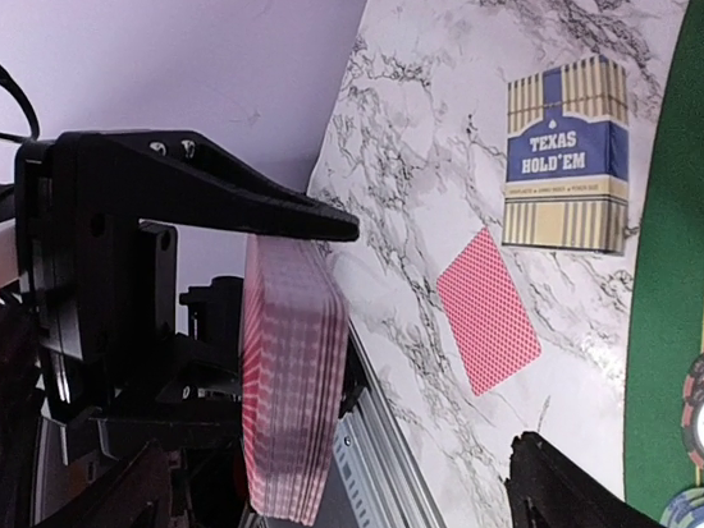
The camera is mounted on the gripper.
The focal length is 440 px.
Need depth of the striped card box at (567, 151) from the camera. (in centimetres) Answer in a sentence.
The range from the camera to the striped card box at (567, 151) is 18.3 cm.
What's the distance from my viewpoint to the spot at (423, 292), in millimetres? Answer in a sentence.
The estimated depth of the spot at (423, 292) from the camera is 320 mm.
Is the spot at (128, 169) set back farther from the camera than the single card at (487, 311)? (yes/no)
No
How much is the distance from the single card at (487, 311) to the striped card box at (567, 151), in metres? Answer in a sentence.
The distance from the single card at (487, 311) to the striped card box at (567, 151) is 0.111 m.
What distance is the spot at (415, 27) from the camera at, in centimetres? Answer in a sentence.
The spot at (415, 27) appears at a camera distance of 33.9 cm.
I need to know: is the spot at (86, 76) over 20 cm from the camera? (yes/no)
Yes
